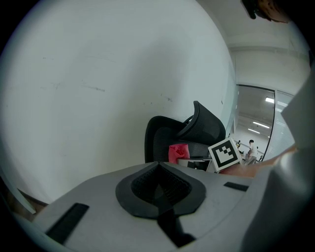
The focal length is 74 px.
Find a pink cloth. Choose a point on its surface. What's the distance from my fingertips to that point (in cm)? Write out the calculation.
Where the fingertips would meet: at (162, 159), depth ≈ 11.0 cm
Pink cloth: at (177, 151), depth ≈ 24.6 cm
Ahead = object depth - fingertip depth = 24.6 - 11.0 = 13.6 cm
Right of the fingertips ≈ 6.1 cm
Down from the fingertips ≈ 3.8 cm
Total distance = sqrt(ahead^2 + right^2 + down^2) = sqrt(13.6^2 + 6.1^2 + 3.8^2) = 15.4 cm
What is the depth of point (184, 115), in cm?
39.9
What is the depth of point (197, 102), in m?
0.25
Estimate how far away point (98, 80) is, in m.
0.17
